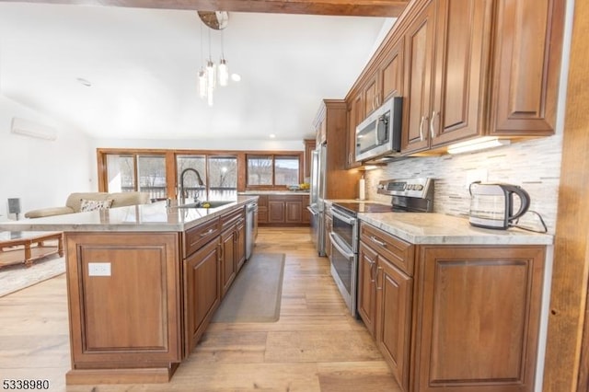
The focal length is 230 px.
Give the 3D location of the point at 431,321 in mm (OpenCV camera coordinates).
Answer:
(646, 594, 1111)

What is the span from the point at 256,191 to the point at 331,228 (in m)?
3.56

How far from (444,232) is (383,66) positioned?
162 cm

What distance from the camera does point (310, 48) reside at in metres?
3.19

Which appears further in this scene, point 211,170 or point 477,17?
point 211,170

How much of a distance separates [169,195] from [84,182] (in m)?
1.99

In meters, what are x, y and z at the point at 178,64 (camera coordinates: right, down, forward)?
(-1.82, -2.05, 3.67)

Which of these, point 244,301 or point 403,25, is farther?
point 244,301

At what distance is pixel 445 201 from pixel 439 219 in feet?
1.16

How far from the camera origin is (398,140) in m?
1.83

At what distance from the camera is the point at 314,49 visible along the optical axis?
3205 mm

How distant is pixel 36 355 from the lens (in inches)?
59.9

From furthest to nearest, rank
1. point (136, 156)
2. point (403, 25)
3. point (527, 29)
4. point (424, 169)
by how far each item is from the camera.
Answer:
point (136, 156) → point (424, 169) → point (403, 25) → point (527, 29)

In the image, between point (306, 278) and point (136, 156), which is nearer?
point (306, 278)

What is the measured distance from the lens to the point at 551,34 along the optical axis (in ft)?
3.38

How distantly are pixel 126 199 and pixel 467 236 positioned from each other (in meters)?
5.07

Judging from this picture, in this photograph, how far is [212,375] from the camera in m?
1.38

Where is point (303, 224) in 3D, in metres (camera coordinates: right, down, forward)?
(0.22, 0.72, 5.83)

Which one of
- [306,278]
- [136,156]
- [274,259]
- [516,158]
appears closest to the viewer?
[516,158]

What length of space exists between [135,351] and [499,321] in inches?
74.9

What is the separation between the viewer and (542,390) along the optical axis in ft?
3.66

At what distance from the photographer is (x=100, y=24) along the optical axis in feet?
9.46

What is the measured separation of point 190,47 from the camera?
10.8ft
